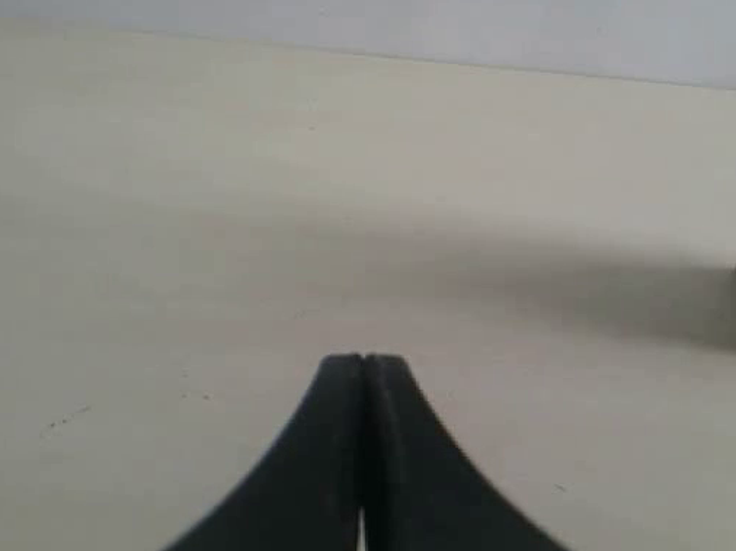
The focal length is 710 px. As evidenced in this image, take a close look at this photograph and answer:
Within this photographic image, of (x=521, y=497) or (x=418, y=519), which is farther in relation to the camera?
(x=521, y=497)

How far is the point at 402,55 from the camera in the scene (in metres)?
0.655

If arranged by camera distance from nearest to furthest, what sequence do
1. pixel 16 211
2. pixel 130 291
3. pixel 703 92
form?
pixel 130 291 < pixel 16 211 < pixel 703 92

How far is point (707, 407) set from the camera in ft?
1.191

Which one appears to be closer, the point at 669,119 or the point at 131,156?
the point at 131,156

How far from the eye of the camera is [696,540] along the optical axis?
308 mm

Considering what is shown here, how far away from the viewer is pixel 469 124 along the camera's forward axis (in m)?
0.564

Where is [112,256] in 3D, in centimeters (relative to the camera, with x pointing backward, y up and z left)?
(-40.5, 1.1, 14.4)

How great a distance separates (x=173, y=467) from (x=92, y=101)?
0.338 metres

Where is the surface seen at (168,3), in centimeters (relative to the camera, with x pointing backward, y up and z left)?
(-62.8, 24.4, 18.0)

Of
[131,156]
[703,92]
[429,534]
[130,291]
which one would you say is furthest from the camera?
[703,92]

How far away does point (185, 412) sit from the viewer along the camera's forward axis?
0.330 meters

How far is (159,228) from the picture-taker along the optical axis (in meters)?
0.428

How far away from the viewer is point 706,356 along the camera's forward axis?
0.389m

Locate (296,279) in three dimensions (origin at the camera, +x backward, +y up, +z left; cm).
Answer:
(-40.5, -0.2, 4.1)

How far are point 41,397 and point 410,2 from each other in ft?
1.495

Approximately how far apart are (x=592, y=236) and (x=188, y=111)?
0.309 m

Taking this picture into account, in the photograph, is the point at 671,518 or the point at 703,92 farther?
the point at 703,92

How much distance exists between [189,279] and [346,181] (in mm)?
140

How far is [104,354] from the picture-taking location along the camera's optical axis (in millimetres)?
351

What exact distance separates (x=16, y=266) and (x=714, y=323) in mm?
387

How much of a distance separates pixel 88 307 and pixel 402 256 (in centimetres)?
17.7

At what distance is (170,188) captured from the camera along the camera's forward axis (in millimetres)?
460
